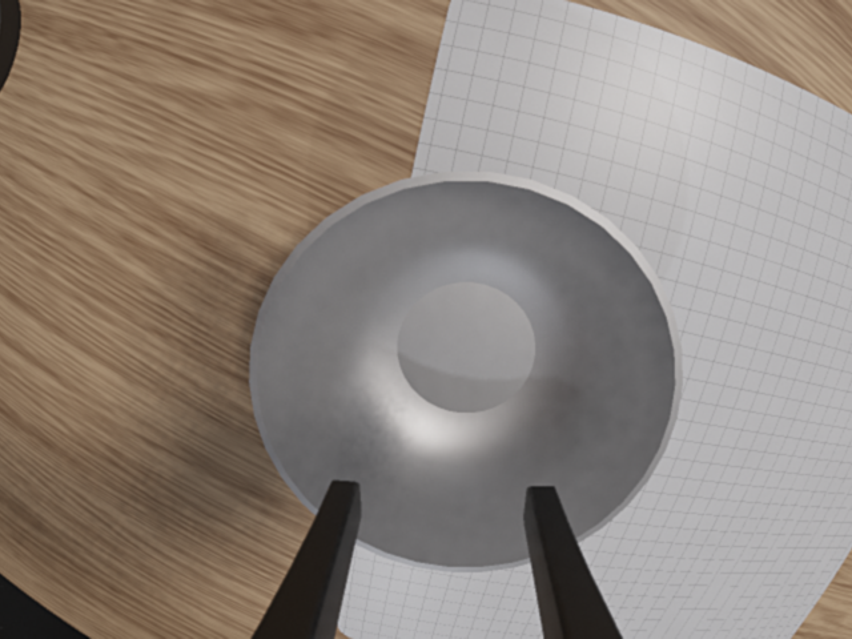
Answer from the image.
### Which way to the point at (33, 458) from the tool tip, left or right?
Left.

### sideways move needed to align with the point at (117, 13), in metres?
Left: 0.170 metres.

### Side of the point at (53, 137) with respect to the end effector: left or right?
Left.

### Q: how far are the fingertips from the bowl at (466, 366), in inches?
4.8 inches.

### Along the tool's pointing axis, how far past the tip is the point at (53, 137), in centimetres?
13.3 centimetres.

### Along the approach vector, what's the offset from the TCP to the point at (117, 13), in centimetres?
13.3 centimetres.

